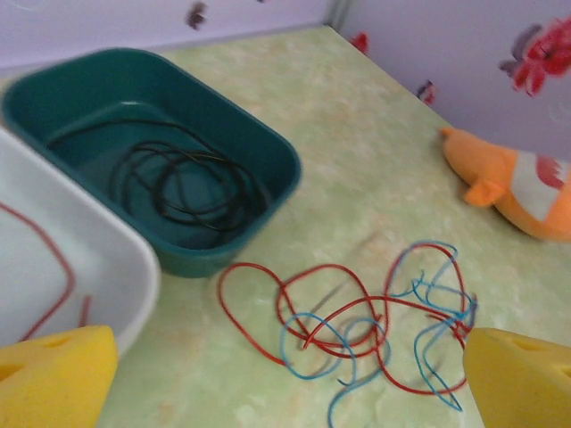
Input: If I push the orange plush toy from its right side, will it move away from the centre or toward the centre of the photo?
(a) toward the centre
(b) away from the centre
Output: a
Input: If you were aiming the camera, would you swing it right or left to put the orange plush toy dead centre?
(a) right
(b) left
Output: a
